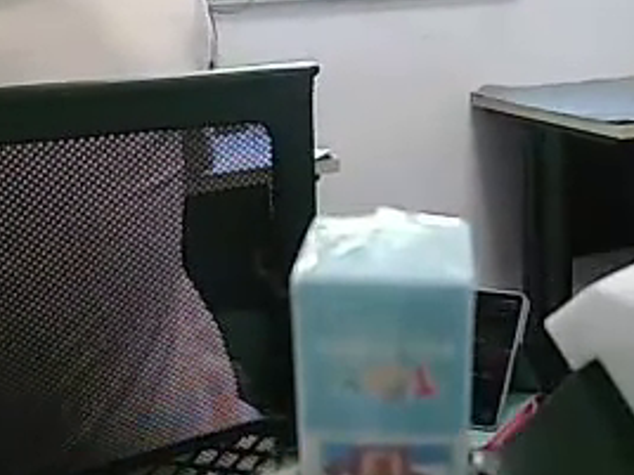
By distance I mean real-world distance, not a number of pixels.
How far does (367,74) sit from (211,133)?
5.447 ft

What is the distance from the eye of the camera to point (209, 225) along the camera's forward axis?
68.5cm

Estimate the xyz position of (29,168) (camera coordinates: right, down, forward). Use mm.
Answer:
(-167, -40, 642)

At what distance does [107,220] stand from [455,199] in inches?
69.47

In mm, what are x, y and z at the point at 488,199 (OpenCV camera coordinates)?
(389, -86, 2406)

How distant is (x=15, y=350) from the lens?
68.6 cm

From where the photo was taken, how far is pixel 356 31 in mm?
2253

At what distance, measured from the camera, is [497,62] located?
235.5 centimetres

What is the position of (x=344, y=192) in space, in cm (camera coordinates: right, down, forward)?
(5.9, -9.7, 230.3)

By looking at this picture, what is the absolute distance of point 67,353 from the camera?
27.55 inches

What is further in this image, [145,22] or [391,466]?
[145,22]

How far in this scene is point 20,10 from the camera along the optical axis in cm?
72.8

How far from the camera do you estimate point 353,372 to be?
0.106 metres

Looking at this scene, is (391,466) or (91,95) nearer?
(391,466)

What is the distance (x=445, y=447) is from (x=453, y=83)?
2.268m

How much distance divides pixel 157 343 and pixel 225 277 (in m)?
0.069

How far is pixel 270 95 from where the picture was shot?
63.9 cm

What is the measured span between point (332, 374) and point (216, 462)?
2.171ft

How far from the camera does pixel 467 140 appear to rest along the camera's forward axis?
236.4 centimetres

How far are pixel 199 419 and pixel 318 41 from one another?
158.5cm
